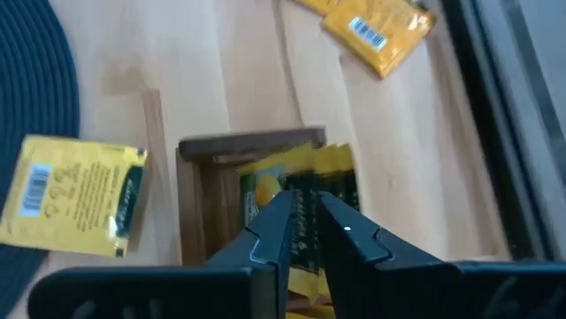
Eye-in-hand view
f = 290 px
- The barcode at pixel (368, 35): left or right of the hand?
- right
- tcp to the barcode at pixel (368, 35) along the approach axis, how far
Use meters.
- 0.140 m
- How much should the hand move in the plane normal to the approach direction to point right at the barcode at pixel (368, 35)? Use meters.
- 0.055 m right, 0.066 m up
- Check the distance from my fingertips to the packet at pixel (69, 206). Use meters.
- 0.146 m
